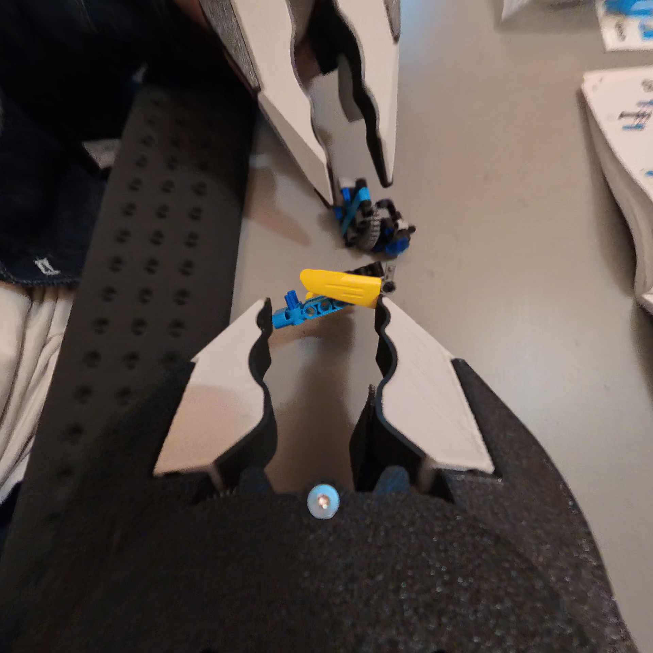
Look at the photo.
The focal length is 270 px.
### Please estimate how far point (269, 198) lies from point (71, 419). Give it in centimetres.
19.6 cm

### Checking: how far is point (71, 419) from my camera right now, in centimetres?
15.8 cm

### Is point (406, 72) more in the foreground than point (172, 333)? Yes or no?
no

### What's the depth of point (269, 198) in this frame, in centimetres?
21.8 cm

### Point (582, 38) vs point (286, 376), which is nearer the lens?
point (286, 376)

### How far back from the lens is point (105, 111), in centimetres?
27.7 cm

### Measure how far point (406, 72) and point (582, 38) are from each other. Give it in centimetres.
14.3 cm

